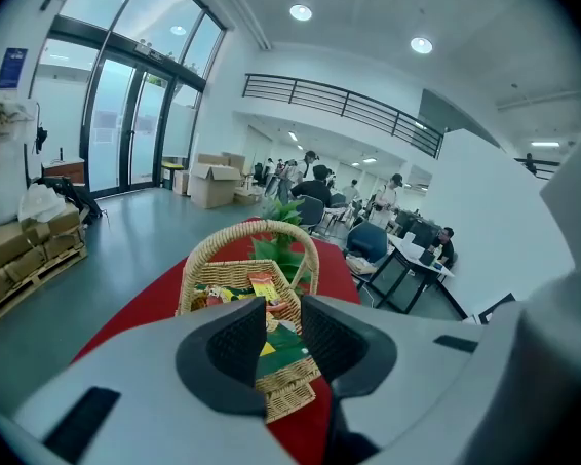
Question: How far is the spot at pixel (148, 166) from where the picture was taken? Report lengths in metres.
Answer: 2.29 meters

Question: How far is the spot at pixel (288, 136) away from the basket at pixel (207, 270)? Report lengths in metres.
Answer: 5.42 meters

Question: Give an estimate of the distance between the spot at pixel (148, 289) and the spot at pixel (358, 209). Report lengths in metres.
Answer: 4.24 meters

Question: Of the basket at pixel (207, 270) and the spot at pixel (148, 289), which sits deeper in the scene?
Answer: the spot at pixel (148, 289)

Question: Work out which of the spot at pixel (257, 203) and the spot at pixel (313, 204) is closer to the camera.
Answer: the spot at pixel (313, 204)

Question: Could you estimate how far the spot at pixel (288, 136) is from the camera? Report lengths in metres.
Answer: 4.57 meters

